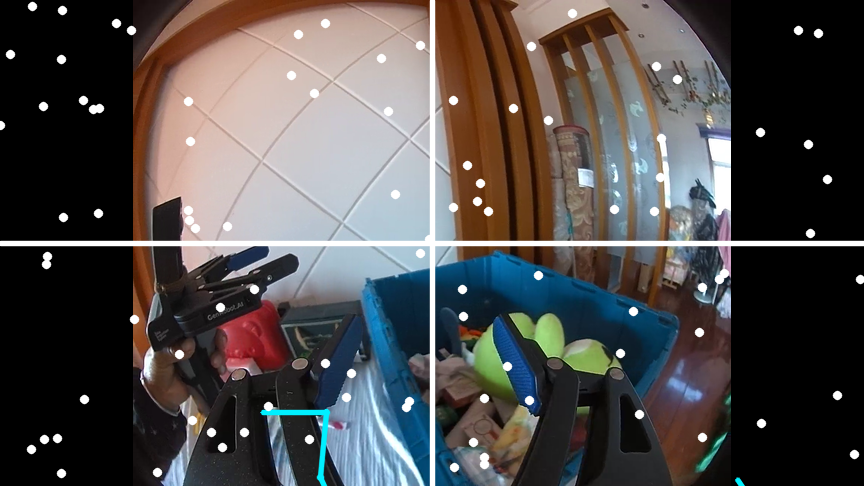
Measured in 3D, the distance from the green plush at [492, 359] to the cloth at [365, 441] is 39.4 cm.
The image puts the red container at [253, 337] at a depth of 54.1 cm.
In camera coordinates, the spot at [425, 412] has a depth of 18.0 cm.
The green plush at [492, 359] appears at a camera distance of 24.6 cm.
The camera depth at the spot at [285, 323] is 60.9 cm.
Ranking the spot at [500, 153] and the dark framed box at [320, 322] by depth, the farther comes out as the spot at [500, 153].
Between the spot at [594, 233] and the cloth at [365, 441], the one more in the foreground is the cloth at [365, 441].
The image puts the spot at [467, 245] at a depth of 88.4 cm.
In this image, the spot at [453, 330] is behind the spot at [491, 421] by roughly 23.2 cm.
